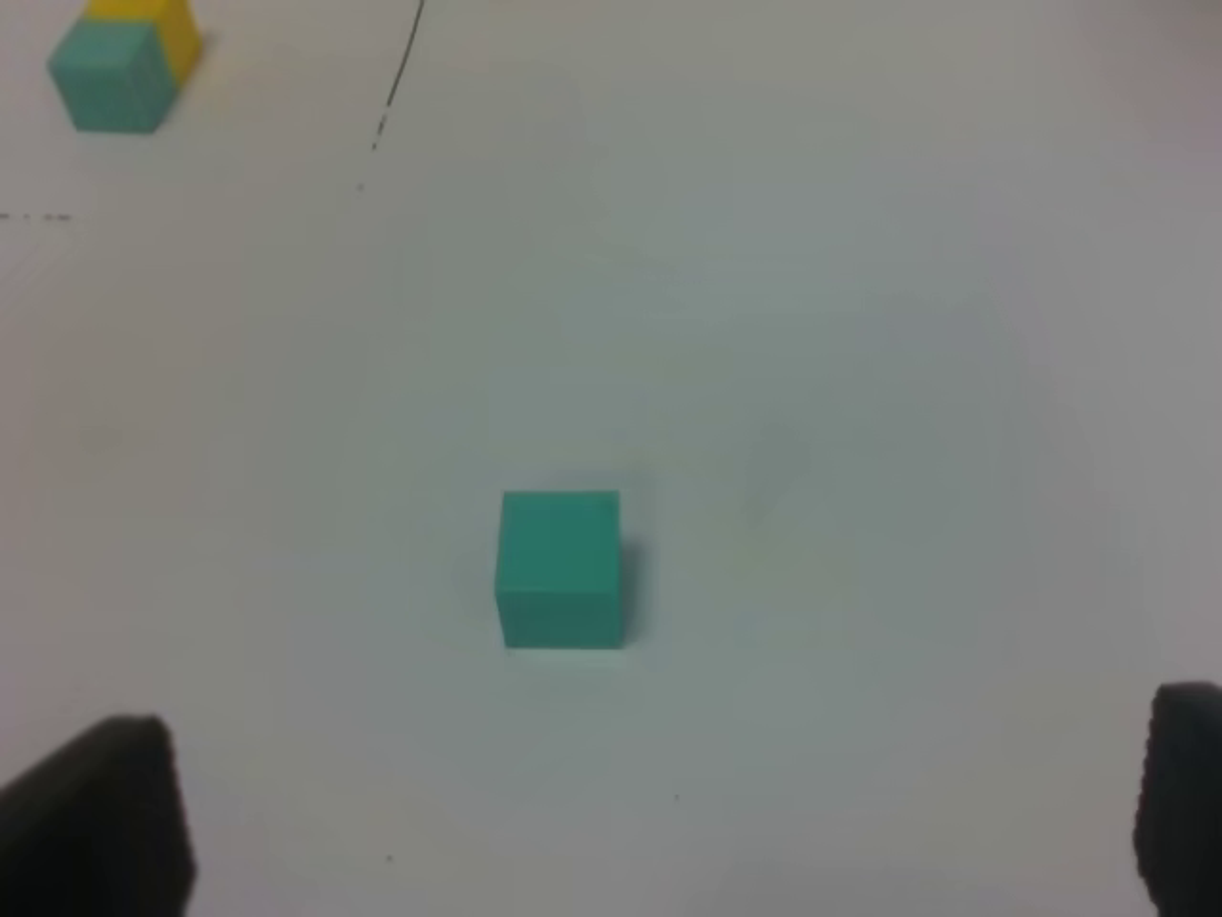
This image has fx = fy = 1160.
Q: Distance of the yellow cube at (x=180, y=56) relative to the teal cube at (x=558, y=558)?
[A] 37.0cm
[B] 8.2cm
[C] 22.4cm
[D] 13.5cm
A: A
